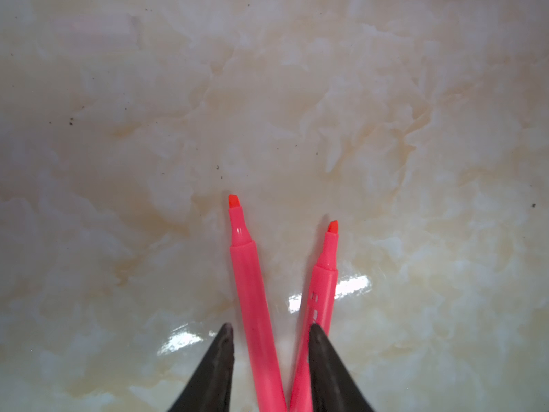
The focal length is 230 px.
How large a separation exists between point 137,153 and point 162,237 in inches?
1.83

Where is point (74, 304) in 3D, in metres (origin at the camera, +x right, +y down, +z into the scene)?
(-0.109, 0.051, 0.124)

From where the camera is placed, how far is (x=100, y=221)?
12.6 centimetres

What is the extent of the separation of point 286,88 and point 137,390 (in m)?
0.184

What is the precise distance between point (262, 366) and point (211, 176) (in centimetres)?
10.4

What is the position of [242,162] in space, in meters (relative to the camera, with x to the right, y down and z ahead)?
(-0.020, -0.024, 0.137)

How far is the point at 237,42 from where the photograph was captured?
0.449 ft

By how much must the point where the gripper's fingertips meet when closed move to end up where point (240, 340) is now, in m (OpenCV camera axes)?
(-0.019, 0.024, 0.040)

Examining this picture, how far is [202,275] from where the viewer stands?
0.436ft

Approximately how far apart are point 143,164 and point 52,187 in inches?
1.91

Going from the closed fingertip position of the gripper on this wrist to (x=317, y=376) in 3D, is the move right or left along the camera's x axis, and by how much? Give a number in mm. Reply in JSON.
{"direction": "right", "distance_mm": 17}

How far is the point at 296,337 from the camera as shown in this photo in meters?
0.140

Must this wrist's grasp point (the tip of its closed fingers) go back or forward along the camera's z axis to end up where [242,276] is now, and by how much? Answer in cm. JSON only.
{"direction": "forward", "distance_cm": 3.2}

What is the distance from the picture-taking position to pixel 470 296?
0.156 m

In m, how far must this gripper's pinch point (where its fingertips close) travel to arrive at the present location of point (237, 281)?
0.041

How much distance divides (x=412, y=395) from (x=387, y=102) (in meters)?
0.176

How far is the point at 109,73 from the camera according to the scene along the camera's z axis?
12.7 centimetres

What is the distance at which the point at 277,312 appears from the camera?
0.139m

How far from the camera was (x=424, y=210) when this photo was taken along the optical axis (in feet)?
0.499

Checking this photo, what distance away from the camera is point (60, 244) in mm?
123

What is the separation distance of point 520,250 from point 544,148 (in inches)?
2.72

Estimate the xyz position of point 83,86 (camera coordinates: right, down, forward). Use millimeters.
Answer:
(-106, -62, 125)
